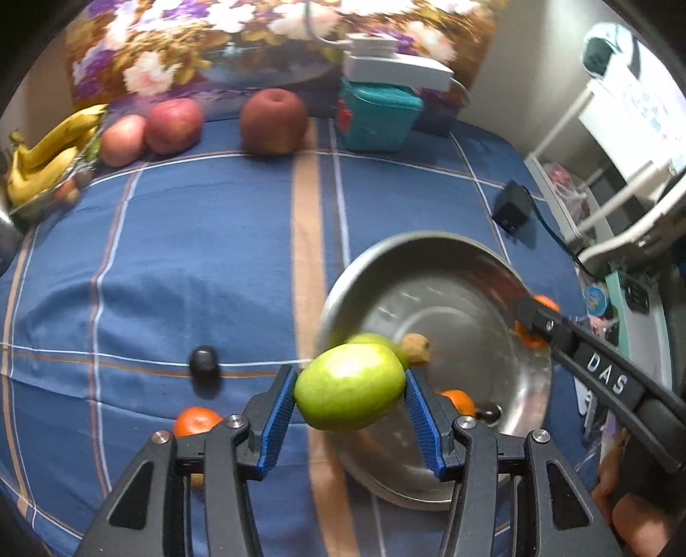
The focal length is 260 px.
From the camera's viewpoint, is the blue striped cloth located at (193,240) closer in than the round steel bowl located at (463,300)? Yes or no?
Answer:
Yes.
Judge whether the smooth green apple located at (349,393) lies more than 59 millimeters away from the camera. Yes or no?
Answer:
Yes.
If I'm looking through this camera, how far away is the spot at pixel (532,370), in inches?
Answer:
About 8.5 inches from the camera.
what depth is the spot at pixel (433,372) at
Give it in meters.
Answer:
That's 0.211 meters.
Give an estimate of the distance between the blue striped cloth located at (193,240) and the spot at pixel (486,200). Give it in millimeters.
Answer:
Around 351 millimeters, point to point.
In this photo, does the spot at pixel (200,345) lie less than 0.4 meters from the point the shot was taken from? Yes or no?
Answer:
Yes.
